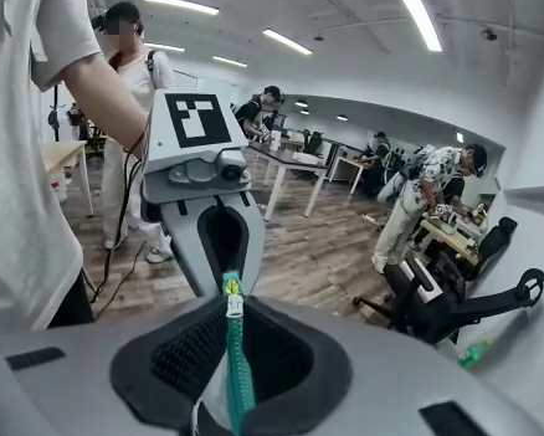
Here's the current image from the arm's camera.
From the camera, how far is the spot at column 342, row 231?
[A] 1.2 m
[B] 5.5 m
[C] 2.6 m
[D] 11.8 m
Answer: [C] 2.6 m
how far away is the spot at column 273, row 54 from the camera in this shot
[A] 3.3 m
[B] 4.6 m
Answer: [B] 4.6 m
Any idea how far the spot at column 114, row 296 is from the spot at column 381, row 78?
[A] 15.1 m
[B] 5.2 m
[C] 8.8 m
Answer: [B] 5.2 m
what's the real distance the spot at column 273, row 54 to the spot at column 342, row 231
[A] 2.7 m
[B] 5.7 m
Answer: [B] 5.7 m
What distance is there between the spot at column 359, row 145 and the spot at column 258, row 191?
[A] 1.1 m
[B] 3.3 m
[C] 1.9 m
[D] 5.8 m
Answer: [B] 3.3 m
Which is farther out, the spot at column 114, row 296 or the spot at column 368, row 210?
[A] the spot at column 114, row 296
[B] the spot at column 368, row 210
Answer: [B] the spot at column 368, row 210
